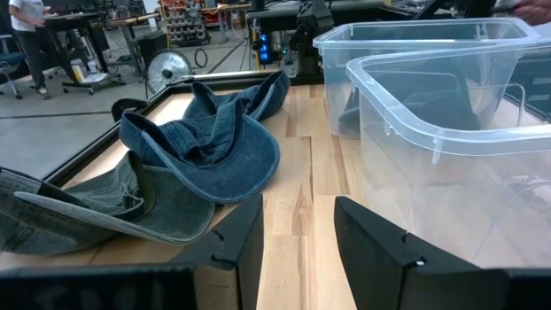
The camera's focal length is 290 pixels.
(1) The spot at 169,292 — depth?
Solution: Roughly 36 mm.
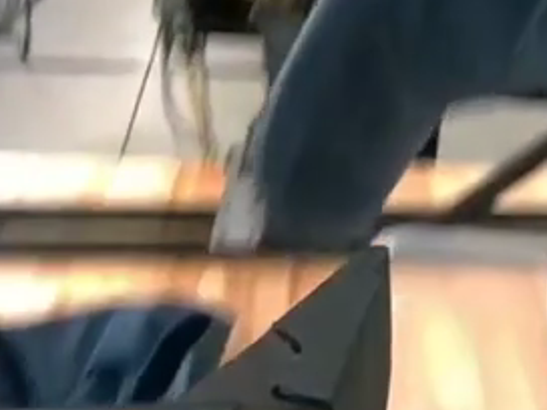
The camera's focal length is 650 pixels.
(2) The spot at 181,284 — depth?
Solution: Roughly 673 mm.
